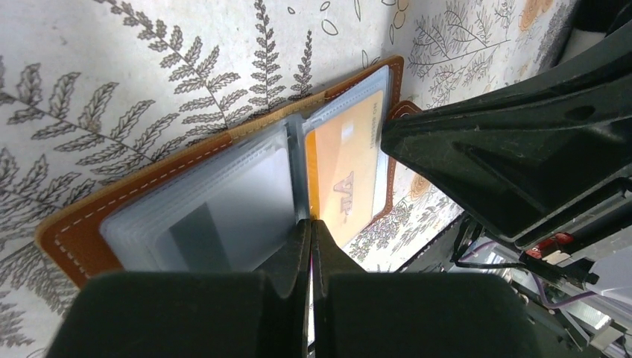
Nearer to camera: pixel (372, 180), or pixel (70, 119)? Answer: pixel (70, 119)
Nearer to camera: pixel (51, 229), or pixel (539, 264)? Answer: pixel (51, 229)
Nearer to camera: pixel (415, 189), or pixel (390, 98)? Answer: pixel (390, 98)
